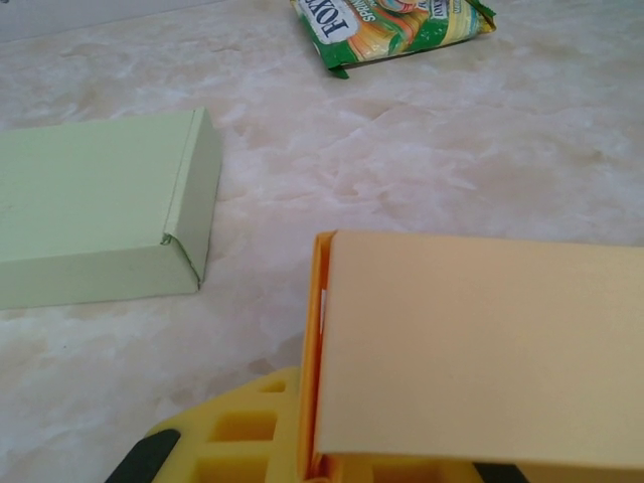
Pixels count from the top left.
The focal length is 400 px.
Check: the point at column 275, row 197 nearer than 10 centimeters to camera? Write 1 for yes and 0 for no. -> 0
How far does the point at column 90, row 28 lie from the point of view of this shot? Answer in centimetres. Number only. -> 42.2
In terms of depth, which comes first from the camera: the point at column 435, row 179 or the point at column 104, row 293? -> point at column 104, row 293
